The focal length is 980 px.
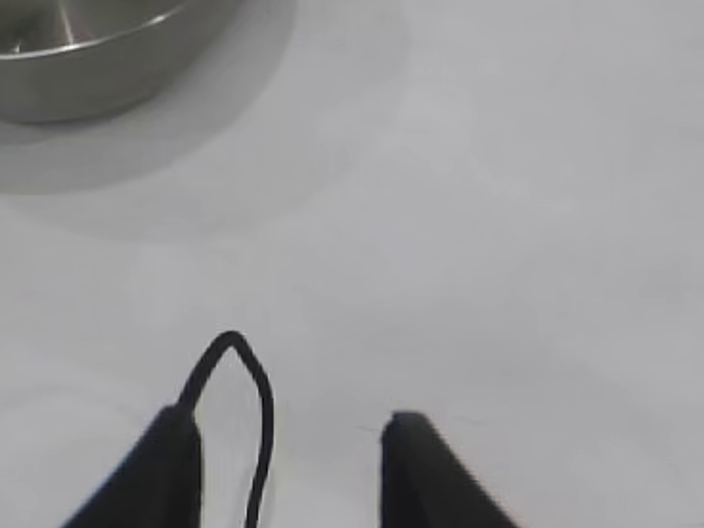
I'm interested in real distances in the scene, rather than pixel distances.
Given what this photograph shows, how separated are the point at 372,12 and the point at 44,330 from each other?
6.49 inches

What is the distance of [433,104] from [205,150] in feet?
0.265

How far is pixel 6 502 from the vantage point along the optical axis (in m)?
0.265

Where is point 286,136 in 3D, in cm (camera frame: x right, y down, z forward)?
(-2.2, -4.3, 32.9)

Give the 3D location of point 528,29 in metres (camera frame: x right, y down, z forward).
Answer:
(0.065, -0.086, 0.360)

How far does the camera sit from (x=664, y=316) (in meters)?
0.310

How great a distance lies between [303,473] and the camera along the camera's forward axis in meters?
0.276

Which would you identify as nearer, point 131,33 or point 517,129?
point 131,33

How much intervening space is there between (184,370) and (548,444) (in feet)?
0.350

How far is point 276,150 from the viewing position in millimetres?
326

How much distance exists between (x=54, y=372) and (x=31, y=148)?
8.0cm

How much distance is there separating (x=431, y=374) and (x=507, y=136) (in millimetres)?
93

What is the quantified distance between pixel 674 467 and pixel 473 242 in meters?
0.088

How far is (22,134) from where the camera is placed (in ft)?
1.051

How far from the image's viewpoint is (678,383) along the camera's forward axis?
0.983 ft

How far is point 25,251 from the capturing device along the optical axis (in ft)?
0.986

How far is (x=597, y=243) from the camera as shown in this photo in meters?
0.320

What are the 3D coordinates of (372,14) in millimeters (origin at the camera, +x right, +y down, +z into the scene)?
(7, -92, 358)

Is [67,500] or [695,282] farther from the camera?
[695,282]

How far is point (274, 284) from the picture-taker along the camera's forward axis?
303mm
